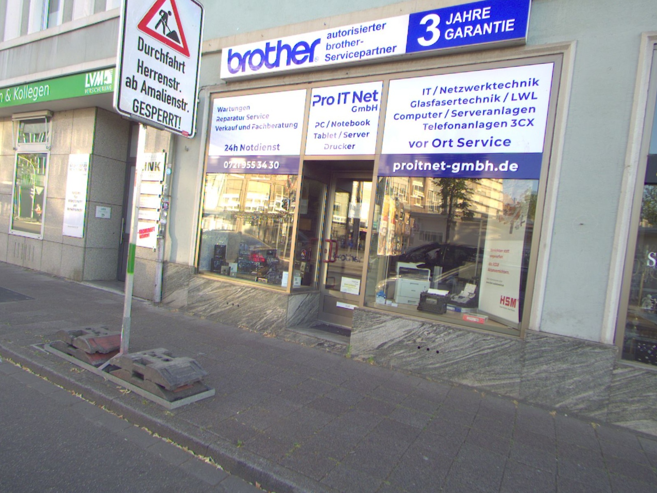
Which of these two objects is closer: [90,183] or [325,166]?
[325,166]

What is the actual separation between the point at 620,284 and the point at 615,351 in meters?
0.58

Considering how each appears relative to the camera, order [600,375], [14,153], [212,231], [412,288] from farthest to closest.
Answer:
1. [14,153]
2. [212,231]
3. [412,288]
4. [600,375]

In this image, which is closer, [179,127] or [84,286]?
[179,127]

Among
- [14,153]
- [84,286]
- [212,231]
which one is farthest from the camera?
[14,153]

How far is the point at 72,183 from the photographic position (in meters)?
7.81

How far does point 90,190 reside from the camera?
7.59 m

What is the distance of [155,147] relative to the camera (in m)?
6.67

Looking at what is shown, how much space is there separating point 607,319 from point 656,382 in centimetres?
59

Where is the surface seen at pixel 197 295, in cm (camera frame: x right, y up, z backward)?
(-200, -72, -608)

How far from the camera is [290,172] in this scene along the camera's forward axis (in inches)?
214

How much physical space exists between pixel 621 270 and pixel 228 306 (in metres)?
4.62

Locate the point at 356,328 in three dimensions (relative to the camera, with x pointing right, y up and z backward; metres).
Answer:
(0.40, -1.13, -5.79)

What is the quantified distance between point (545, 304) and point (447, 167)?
1.66 meters

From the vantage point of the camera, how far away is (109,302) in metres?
6.29

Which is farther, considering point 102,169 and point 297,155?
point 102,169

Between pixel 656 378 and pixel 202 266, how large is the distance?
5.64 meters

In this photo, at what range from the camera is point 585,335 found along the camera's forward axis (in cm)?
387

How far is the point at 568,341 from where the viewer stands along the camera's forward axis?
385 centimetres

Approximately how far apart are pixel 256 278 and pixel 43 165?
686 centimetres

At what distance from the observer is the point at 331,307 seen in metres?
6.02

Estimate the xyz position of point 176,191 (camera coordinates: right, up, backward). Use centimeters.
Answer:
(-246, 85, -648)

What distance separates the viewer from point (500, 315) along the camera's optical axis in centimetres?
464
